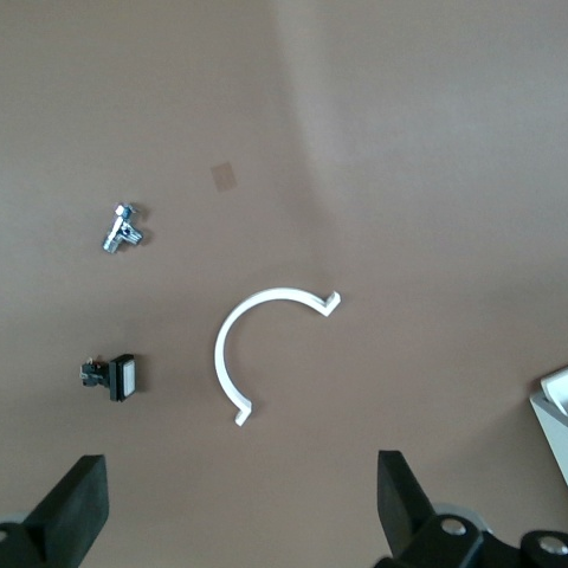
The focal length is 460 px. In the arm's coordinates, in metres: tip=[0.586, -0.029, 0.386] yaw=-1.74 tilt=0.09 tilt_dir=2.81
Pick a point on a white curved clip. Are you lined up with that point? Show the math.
White curved clip: at (295, 295)
Going straight down, the gripper lands at: (269, 283)
Error right in the picture: about 0.031 m
Error up in the picture: about -0.013 m
Picture right, in the arm's axes = (cos(yaw), sin(yaw)) = (cos(-1.74), sin(-1.74)) = (-0.168, -0.986)
Picture up, in the arm's axes = (-sin(yaw), cos(yaw)) = (0.986, -0.168)
Move = error right * picture right + error up * picture up = 0.031 * (-0.168, -0.986) + (-0.013) * (0.986, -0.168) = (-0.018, -0.028) m
Goal = tip + move = (0.586, -0.029) + (-0.018, -0.028) = (0.568, -0.057) m
Distance to move = sqrt((-0.018)^2 + (-0.028)^2) = 0.033 m
Lined up (within 0.02 m)? 0.033 >= 0.02, so no
